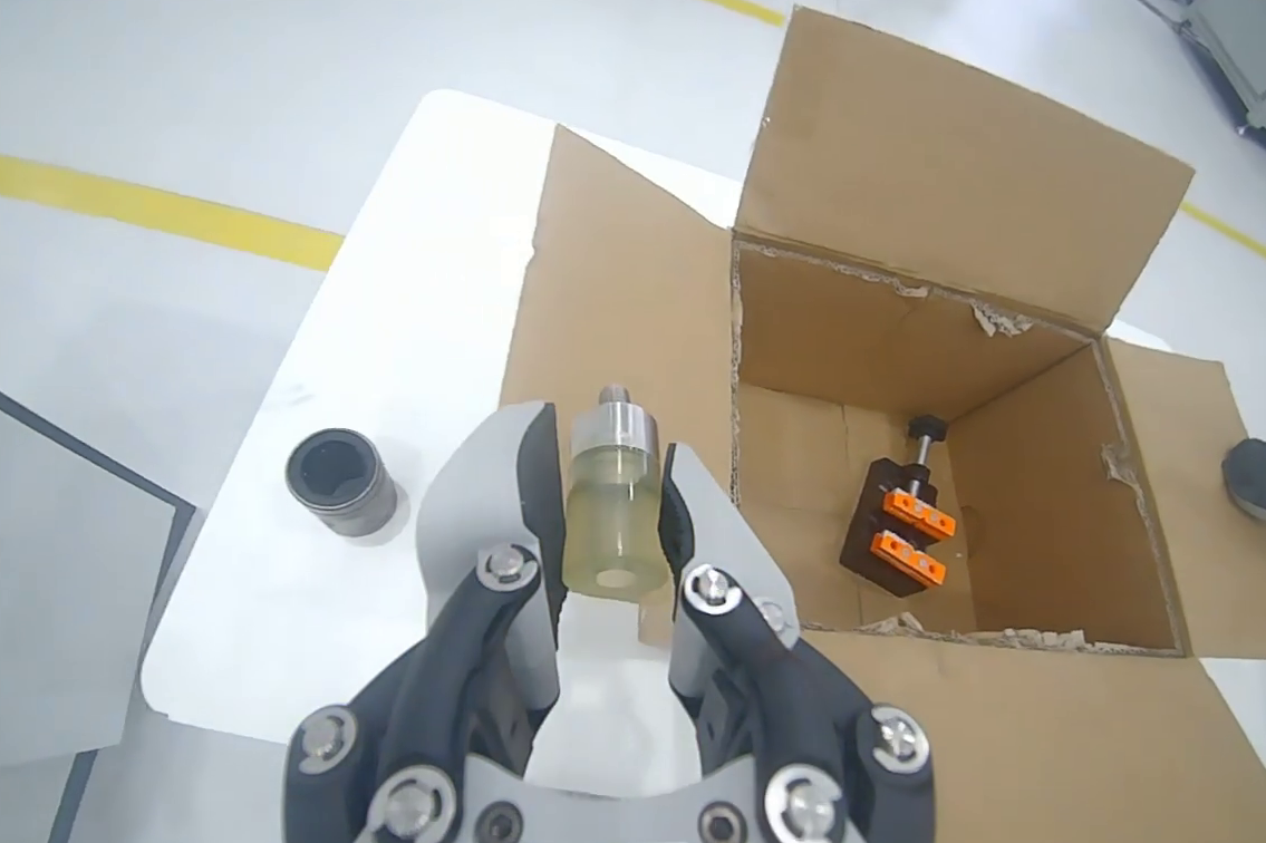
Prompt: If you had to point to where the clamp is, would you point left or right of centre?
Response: right

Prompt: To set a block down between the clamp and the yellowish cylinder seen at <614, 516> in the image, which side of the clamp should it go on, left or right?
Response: left

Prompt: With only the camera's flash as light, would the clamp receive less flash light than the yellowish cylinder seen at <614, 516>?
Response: yes

